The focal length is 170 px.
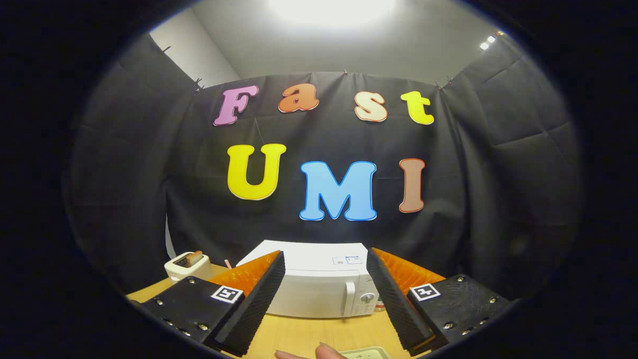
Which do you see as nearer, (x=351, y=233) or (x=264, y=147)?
(x=351, y=233)

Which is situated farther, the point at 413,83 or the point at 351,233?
the point at 413,83

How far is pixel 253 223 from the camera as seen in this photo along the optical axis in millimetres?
751

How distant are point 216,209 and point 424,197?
3.391ft

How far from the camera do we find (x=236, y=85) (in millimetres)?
914

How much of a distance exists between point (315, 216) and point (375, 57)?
2.04 meters

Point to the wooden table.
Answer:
[305,335]

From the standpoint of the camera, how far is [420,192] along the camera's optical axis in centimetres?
74.5

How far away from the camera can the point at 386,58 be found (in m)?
1.43

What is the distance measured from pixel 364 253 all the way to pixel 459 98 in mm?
1202

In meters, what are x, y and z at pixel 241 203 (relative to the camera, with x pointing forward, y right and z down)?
(0.763, -0.367, 0.128)

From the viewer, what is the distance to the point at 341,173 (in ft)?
2.52

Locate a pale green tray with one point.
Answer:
(372, 356)

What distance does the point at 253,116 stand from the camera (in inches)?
33.89

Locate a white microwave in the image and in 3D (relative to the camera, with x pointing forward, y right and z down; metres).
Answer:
[316, 287], at (0.365, -0.010, 0.318)

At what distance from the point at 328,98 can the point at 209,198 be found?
2.876 ft

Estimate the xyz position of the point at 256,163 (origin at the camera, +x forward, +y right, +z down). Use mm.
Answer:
(796, -300, -88)

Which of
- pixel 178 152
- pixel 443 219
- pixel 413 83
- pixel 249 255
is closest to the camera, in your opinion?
pixel 249 255

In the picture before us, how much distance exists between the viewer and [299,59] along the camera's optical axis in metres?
1.61

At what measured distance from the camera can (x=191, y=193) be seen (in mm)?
758

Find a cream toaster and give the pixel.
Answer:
(187, 265)

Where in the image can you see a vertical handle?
[349,299]
